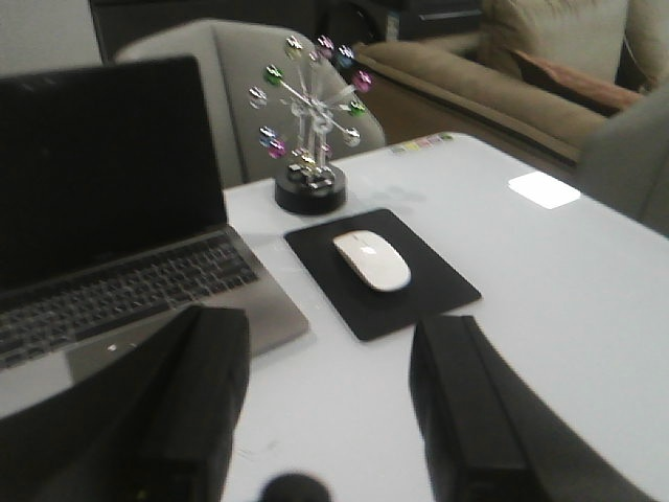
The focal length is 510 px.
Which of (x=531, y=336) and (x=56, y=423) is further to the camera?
(x=531, y=336)

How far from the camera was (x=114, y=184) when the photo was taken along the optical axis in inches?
22.50

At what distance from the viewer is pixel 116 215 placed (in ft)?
1.921

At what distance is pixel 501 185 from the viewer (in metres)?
0.807

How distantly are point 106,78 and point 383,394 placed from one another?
1.372 ft

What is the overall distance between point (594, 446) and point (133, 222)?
51.7cm

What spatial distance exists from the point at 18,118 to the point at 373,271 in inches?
15.46

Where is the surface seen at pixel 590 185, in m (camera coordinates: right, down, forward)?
(0.495, -0.082, 1.004)

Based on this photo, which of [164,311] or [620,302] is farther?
[620,302]

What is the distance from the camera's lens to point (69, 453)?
0.062 metres

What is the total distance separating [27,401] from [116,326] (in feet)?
0.324

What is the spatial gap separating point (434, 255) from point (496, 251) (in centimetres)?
8.5

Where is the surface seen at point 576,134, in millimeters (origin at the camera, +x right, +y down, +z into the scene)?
(558, -216, 1196)

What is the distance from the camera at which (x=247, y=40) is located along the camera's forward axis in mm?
907

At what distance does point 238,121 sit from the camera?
3.057ft

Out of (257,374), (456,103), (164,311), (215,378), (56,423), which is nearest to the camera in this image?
(56,423)

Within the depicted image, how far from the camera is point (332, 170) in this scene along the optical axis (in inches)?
28.39

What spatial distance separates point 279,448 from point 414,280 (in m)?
0.257

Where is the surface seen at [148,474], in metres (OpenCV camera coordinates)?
(-0.027, 0.035, 0.074)

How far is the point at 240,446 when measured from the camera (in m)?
0.422

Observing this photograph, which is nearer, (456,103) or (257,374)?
(257,374)

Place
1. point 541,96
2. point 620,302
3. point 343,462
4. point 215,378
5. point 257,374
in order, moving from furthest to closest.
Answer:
point 541,96 > point 620,302 > point 257,374 > point 343,462 > point 215,378

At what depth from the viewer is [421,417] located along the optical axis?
0.101 metres
